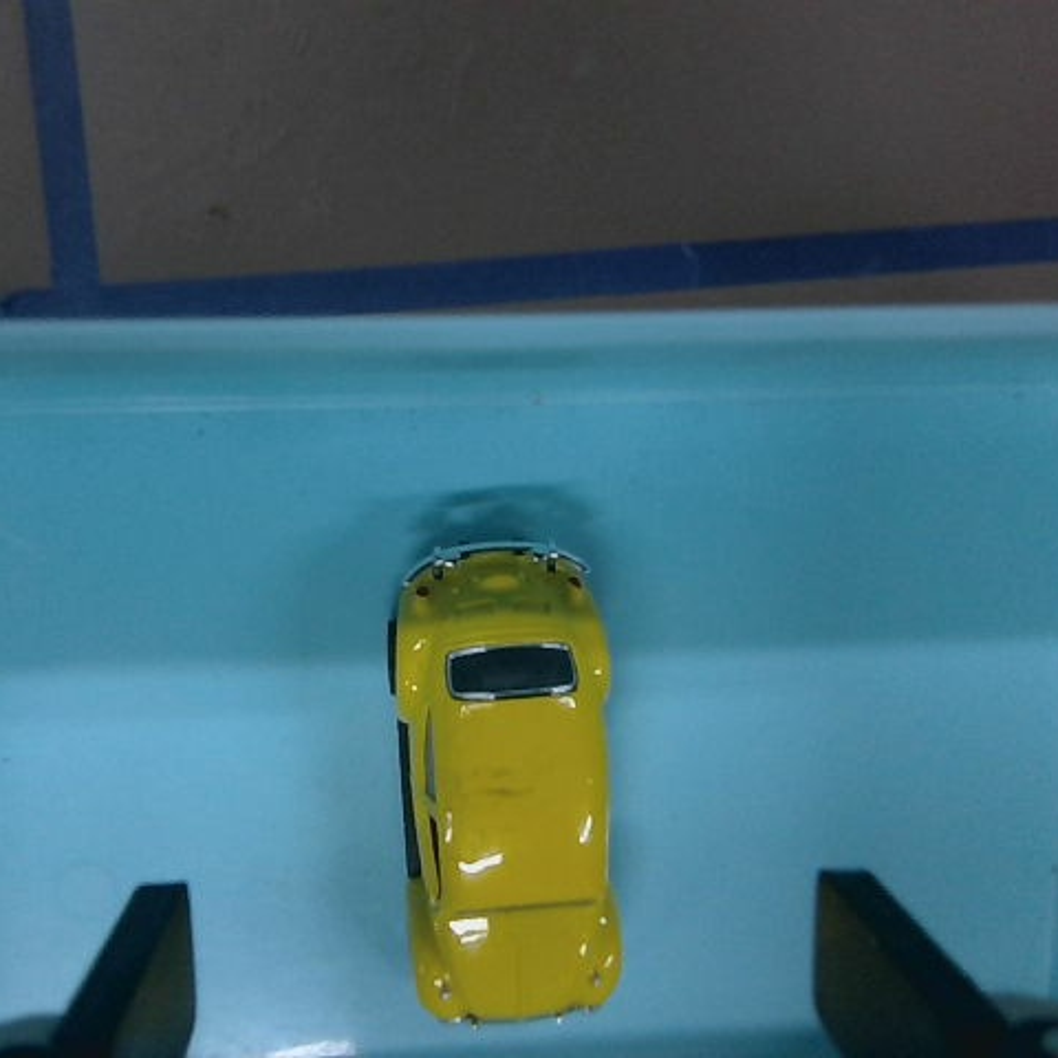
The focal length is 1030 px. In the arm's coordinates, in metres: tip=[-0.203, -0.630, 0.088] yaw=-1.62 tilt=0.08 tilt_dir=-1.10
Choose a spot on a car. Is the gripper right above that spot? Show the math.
Car: at (497, 640)
Spot straight below the gripper: (468, 809)
Gap right in the picture ≈ 0.006 m
Gap up in the picture ≈ 0.034 m
Picture right, in the arm's axes = (cos(yaw), sin(yaw)) = (cos(-1.62), sin(-1.62)) = (-0.049, -0.999)
Picture up, in the arm's axes = (-sin(yaw), cos(yaw)) = (0.999, -0.049)
Move = gap right × picture right + gap up × picture up = 0.006 × (-0.049, -0.999) + 0.034 × (0.999, -0.049) = (0.034, -0.008) m
New position = tip + move = (-0.203, -0.630) + (0.034, -0.008) = (-0.169, -0.638) m
Distance to move = √(0.034² + (-0.008)²) = 0.035 m
Lined up (within 0.02 m)? 0.035 ≥ 0.02, so no
